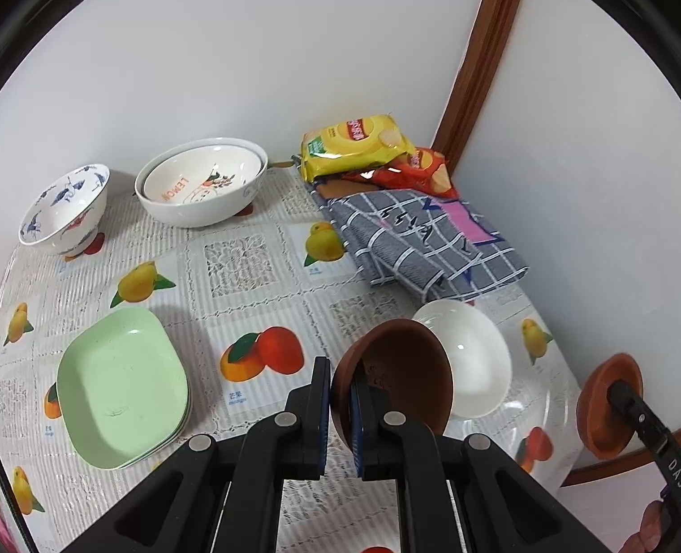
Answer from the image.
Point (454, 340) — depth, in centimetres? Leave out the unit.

27.5

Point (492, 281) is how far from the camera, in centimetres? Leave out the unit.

35.1

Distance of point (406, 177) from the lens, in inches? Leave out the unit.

17.3

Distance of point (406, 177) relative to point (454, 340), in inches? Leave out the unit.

11.4

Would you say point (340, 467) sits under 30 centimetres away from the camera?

yes

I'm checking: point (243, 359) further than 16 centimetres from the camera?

yes

